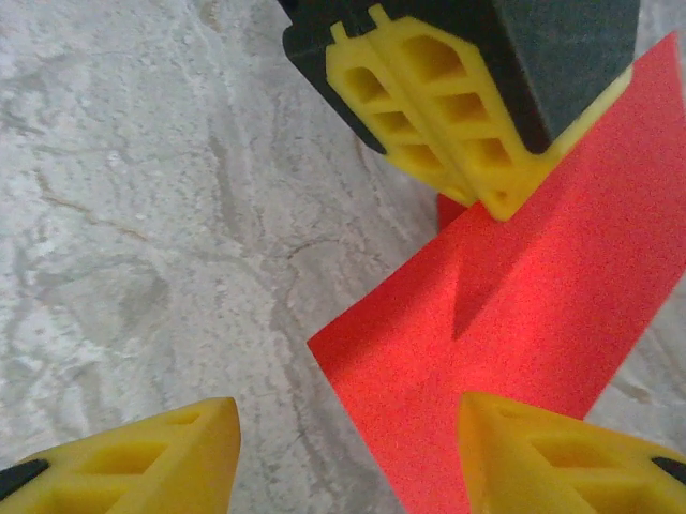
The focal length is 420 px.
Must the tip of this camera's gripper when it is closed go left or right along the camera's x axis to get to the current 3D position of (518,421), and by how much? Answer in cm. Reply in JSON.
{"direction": "right", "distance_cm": 3.1}

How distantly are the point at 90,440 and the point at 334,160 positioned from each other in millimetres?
128

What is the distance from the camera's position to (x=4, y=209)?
138 mm

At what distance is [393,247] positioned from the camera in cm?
16.0

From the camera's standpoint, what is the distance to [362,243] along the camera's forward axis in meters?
0.158

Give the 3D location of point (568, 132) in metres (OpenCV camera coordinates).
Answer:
(0.041, -0.023, 0.076)

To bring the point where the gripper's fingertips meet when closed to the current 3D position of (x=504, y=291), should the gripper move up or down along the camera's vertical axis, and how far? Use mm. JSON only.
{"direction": "up", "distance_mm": 26}

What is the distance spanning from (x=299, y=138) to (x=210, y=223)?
5.2 cm

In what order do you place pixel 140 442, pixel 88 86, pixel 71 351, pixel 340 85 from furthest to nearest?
pixel 88 86, pixel 71 351, pixel 340 85, pixel 140 442

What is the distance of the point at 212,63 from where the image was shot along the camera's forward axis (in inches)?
7.03

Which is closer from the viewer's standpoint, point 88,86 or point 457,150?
point 457,150

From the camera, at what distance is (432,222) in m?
0.167

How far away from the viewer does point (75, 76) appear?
164mm

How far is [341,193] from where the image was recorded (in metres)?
0.165

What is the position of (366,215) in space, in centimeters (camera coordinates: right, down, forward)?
(0.8, -1.6, 16.3)

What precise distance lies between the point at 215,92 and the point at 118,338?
0.344 feet

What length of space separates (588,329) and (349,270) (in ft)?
0.272

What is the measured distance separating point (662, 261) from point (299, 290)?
0.469ft

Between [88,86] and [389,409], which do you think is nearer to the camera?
[389,409]

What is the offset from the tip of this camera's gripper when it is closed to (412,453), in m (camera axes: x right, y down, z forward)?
(0.016, 0.014, 0.011)

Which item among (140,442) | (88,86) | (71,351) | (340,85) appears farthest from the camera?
(88,86)

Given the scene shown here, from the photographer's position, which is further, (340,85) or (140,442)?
(340,85)

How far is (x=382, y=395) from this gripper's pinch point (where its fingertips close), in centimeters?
0.9

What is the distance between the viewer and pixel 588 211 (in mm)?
132

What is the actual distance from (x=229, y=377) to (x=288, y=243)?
0.165ft

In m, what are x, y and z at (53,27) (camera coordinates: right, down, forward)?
(-0.120, -0.095, 0.171)

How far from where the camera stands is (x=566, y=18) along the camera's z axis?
6.6 cm
